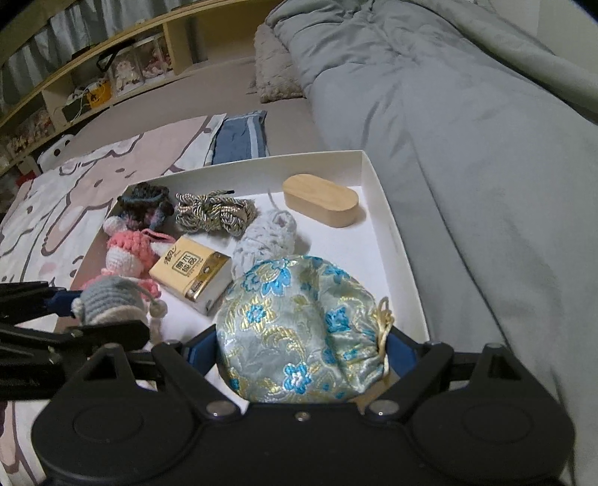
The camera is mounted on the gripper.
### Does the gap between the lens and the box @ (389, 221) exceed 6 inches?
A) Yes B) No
A

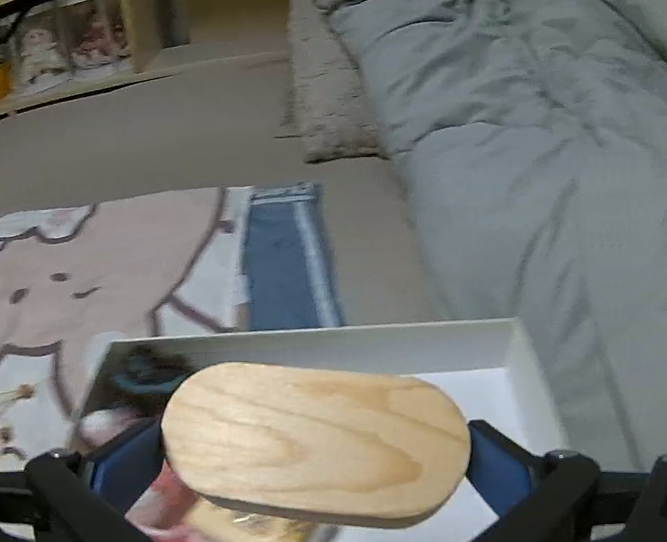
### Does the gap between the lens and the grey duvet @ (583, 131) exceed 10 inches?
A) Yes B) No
A

